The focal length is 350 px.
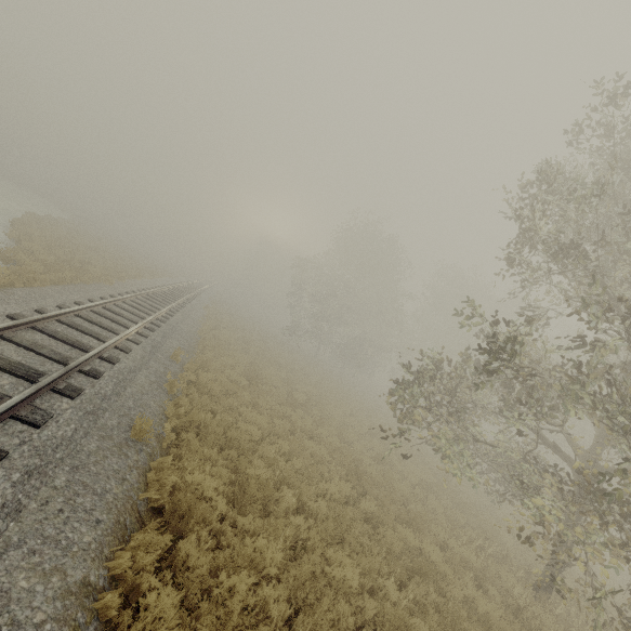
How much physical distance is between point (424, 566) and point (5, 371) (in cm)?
919

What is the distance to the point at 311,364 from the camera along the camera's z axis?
3319 centimetres

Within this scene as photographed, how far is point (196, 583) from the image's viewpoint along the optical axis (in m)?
4.80

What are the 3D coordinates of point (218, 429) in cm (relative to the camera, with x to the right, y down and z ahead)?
(-243, 284, 884)

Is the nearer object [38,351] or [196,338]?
[38,351]

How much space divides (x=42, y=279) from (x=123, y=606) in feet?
41.8

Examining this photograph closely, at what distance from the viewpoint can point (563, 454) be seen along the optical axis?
36.8 feet

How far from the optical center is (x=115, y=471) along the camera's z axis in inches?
219

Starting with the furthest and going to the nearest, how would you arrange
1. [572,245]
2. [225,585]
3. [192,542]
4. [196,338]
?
[196,338] → [572,245] → [192,542] → [225,585]

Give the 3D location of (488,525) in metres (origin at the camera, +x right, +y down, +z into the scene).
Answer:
(6.97, 8.41, 13.94)

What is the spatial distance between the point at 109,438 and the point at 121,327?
22.1ft

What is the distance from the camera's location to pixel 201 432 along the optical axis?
354 inches

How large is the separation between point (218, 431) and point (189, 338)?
9.08 metres

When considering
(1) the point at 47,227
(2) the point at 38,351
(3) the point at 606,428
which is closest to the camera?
(3) the point at 606,428

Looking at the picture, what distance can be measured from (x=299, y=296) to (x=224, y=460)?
32.1 metres

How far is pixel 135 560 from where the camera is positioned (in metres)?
4.57

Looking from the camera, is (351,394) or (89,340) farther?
(351,394)

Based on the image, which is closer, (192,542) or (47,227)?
(192,542)

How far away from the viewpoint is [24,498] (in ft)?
13.9

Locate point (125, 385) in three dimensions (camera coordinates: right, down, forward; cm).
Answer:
(-449, 165, 836)

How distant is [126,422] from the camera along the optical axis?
6963mm

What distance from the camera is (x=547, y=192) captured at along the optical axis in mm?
9328
